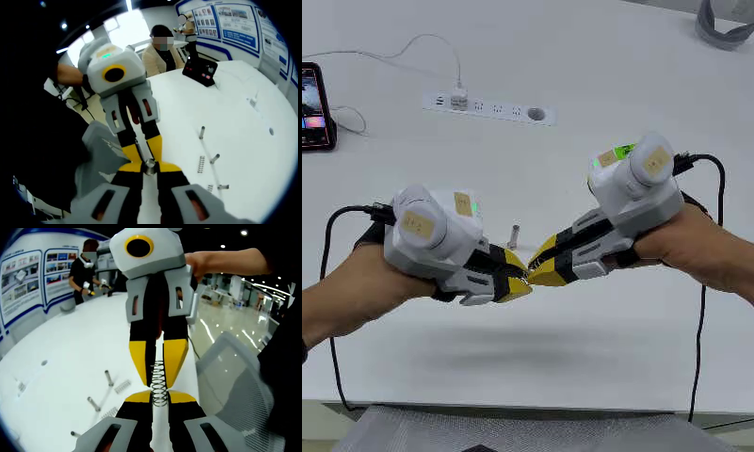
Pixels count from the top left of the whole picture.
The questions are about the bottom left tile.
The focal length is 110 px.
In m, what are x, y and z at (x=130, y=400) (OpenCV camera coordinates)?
(-0.016, 0.050, 0.082)

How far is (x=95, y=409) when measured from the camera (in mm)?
213

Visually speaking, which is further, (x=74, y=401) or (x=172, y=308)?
(x=74, y=401)

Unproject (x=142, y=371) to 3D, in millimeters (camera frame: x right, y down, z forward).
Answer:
(-7, 30, 108)

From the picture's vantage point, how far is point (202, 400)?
0.869 feet

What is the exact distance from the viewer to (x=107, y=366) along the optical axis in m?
0.353

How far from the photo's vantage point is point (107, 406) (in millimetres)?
234

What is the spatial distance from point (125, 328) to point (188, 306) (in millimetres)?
522

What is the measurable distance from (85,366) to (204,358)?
0.415 meters

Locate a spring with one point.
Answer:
(159, 386)

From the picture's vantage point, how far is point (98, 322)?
2.137 ft

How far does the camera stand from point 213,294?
4.581 meters

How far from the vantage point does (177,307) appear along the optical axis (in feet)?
0.330

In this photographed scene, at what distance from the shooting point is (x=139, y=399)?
0.277 ft

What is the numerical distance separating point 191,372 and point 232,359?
13.8 centimetres

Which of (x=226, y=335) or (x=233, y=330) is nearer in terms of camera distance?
(x=226, y=335)

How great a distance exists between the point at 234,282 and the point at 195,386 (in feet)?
21.242

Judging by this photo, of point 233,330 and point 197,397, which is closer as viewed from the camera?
point 197,397
